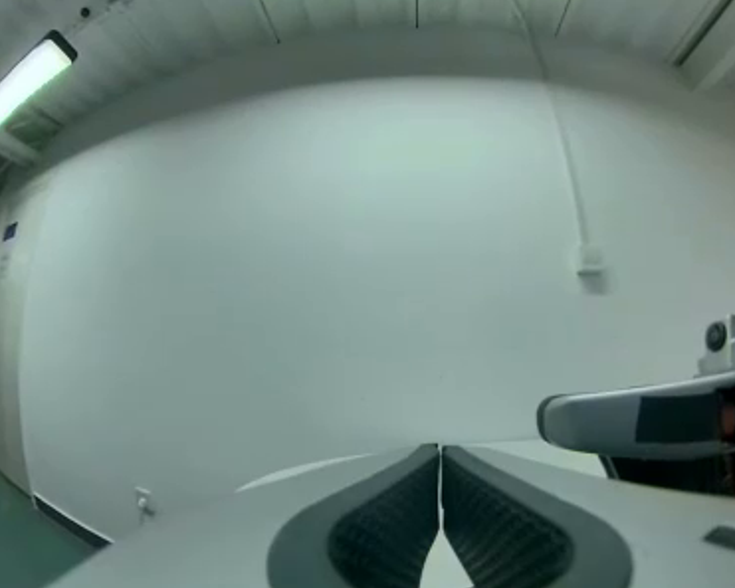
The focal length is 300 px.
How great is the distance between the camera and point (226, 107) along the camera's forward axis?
4.275ft

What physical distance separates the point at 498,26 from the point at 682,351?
5.688ft

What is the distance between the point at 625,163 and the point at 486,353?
0.991 meters

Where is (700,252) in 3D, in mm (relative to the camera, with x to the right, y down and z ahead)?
(1326, -185, 741)

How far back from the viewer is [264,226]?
1120 mm

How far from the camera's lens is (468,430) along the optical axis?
0.841m

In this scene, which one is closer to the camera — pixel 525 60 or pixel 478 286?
pixel 478 286

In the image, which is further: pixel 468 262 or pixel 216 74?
pixel 216 74

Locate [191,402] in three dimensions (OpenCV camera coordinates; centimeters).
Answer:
(-68.0, 40.0, 106.8)

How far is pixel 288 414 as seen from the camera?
97.8cm

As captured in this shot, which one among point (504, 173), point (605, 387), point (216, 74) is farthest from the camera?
point (216, 74)

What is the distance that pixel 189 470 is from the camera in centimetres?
102.7

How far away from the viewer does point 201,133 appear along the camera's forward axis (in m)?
1.303

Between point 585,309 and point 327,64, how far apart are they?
153.0cm

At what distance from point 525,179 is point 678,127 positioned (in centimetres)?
97.4

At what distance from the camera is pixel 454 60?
3.647 ft

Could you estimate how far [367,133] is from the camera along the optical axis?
1.109 m

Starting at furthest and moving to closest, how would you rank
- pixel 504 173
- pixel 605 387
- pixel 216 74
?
pixel 216 74
pixel 504 173
pixel 605 387

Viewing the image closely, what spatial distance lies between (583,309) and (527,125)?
0.765 m

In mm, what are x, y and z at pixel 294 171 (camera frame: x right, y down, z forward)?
(-296, -473, 1140)

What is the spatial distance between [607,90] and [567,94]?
0.242 metres

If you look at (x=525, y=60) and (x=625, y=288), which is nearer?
(x=625, y=288)

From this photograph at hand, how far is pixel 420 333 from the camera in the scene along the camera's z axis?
3.041ft
